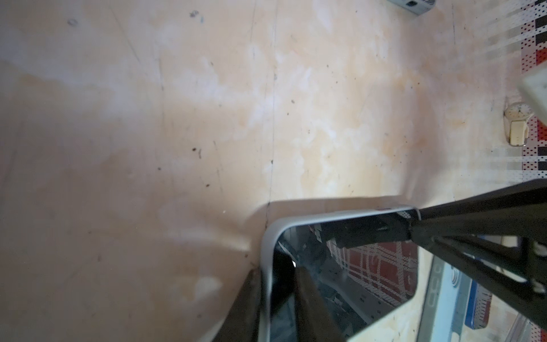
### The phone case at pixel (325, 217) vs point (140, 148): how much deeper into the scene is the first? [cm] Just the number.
3.5

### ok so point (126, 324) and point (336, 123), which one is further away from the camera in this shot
point (336, 123)

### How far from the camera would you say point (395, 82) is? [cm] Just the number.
16.1

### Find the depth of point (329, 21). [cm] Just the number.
12.2

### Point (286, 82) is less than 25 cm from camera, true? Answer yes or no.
Yes.

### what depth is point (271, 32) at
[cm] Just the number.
10.2

